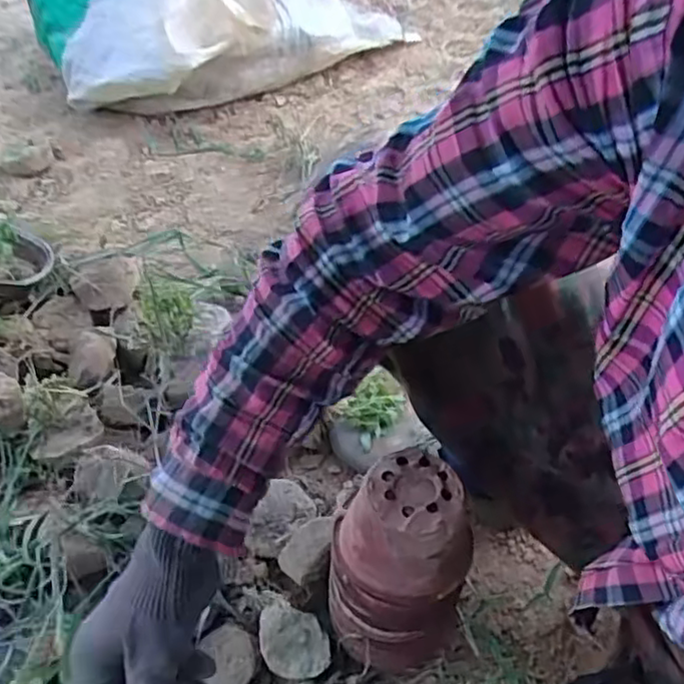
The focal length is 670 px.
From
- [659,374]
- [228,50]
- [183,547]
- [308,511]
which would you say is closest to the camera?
[659,374]

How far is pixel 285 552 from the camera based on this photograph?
1.931 ft

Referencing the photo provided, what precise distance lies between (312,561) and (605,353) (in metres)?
0.35

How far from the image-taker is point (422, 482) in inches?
18.57

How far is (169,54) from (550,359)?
2.848 feet

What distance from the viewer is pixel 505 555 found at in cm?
65.5

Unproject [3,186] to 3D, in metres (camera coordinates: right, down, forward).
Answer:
(-0.538, -0.243, 1.097)

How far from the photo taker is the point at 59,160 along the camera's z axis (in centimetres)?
112.4

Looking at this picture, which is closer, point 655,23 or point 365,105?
point 655,23

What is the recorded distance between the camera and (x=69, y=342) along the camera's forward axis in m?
0.80

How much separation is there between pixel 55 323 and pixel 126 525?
0.991 feet

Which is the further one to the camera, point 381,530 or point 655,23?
point 381,530

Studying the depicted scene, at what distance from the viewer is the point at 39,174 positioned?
43.37 inches

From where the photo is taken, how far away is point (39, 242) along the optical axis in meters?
0.89

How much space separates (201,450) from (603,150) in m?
0.24

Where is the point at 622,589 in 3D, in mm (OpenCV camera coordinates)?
(157, 139, 361)

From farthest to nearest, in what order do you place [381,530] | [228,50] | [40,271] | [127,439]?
[228,50] → [40,271] → [127,439] → [381,530]

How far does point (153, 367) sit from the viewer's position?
75.2cm

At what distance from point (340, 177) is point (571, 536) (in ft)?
1.02

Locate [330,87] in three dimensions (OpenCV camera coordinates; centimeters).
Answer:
(-1.7, -43.4, 118.7)

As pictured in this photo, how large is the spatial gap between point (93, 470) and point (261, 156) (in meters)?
0.63

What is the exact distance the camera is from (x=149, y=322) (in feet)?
2.22

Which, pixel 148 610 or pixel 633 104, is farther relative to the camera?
pixel 148 610
